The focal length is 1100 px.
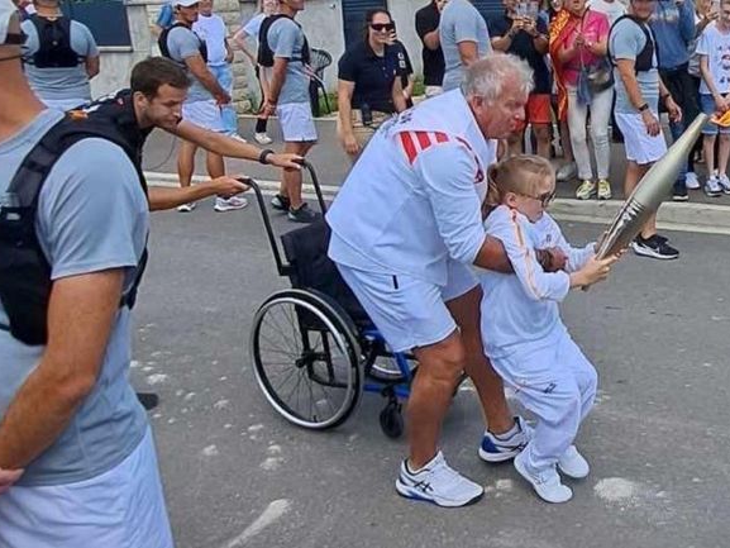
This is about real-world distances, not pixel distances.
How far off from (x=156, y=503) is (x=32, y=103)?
825mm

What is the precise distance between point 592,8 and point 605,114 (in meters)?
0.82

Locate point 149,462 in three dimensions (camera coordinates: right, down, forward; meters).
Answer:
(-0.43, 0.37, 2.19)

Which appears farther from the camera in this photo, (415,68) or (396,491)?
(415,68)

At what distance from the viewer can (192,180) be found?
1037 centimetres

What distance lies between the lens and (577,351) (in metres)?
4.10

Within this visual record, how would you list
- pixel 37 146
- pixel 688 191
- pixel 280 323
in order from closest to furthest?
pixel 37 146, pixel 280 323, pixel 688 191

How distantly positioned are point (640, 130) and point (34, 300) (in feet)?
20.1

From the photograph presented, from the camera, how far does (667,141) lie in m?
9.75

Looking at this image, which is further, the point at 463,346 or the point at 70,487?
the point at 463,346

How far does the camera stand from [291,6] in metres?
8.76

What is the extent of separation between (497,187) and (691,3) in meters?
5.49

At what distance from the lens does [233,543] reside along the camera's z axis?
3865 millimetres

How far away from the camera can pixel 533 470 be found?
402 cm

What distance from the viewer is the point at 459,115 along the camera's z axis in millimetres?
3734

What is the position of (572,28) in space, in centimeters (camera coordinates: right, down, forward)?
(157, -186, 834)

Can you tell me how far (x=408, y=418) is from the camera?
4.05 meters

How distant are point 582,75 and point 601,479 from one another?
4.86 metres

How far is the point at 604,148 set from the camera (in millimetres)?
8375

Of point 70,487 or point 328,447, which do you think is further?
point 328,447

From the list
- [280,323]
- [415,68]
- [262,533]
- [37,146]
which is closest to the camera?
[37,146]

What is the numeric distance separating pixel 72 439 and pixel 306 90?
6947mm

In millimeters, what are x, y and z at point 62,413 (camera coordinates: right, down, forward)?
(-517, 238, 1885)
